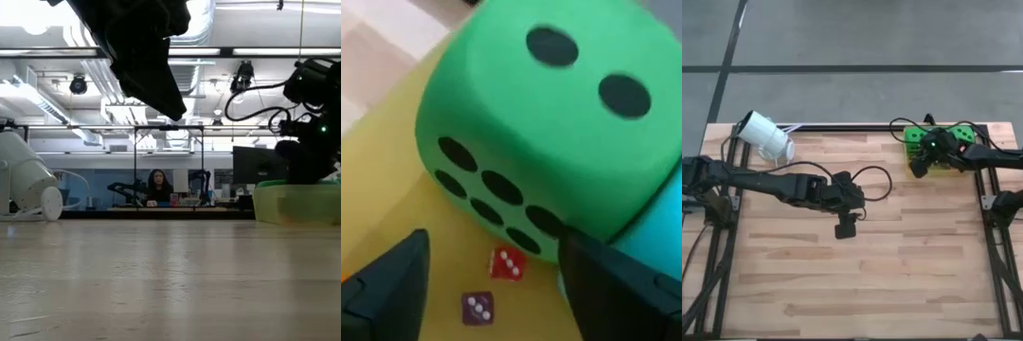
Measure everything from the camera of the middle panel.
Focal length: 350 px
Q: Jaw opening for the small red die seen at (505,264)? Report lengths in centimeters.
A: ~1.6cm
